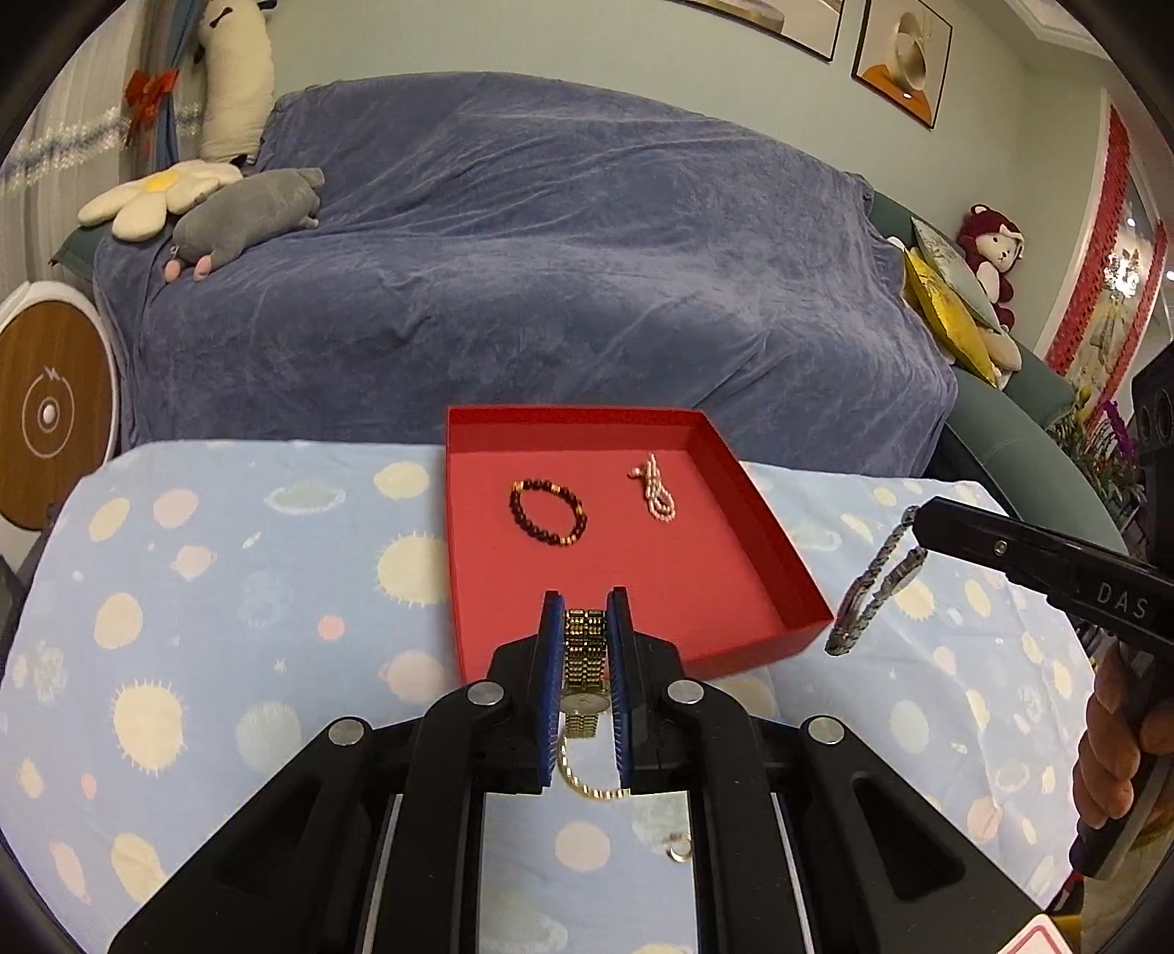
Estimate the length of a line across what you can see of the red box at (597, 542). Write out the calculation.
Actual span ≈ 25.6 cm
Opposite edges: (448, 544), (789, 540)
Span in the image = √((789 - 448)² + (544 - 540)²) = 341 px
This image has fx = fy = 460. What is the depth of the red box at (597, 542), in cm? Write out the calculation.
Depth = focal length · actual span / span in the image = 460 · 25.6 / 341 = 34.5 cm
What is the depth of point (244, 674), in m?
0.21
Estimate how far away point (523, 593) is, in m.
0.30
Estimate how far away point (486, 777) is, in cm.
6.6
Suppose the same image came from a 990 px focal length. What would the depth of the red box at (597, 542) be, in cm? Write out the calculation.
Depth = focal length · actual span / span in the image = 990 · 25.6 / 341 = 74.3 cm
